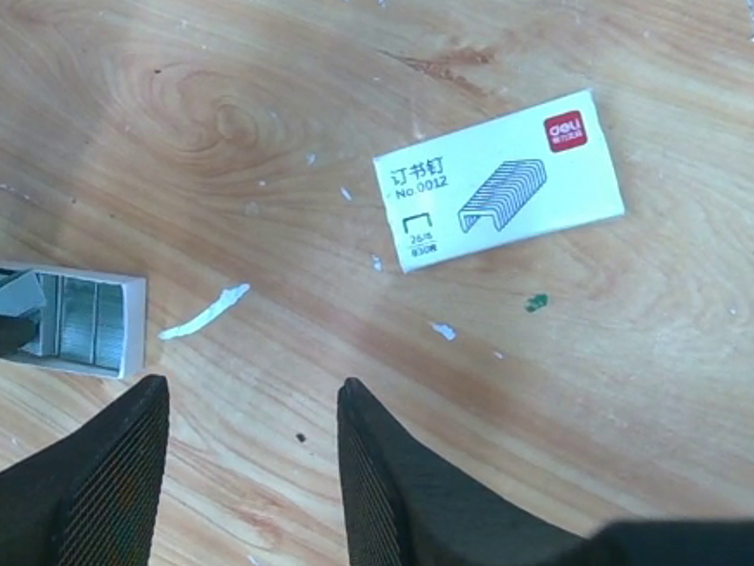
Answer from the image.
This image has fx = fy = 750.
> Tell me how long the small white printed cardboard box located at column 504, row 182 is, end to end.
5.3 centimeters.
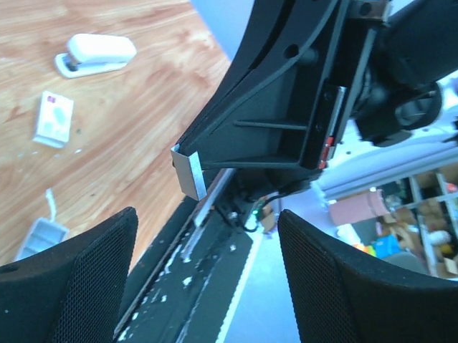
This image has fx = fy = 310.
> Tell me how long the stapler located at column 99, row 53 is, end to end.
10.5 centimeters.
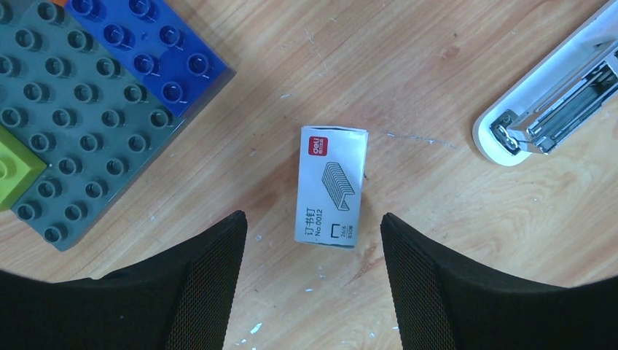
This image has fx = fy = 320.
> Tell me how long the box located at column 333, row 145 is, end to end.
5.5 centimeters.
